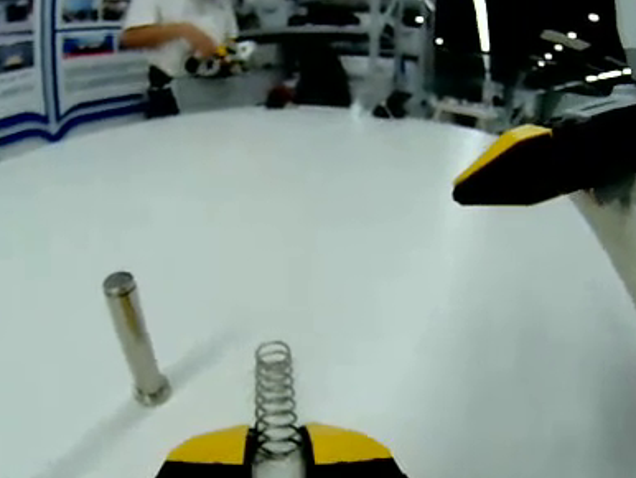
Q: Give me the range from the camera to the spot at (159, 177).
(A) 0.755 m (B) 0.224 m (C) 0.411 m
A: C
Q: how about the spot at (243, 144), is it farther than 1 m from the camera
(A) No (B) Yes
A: A
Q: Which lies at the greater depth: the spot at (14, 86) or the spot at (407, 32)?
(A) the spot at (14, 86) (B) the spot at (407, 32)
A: B
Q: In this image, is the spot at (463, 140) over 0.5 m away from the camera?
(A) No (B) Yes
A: B
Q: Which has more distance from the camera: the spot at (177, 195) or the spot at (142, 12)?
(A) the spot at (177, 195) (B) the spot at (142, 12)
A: B
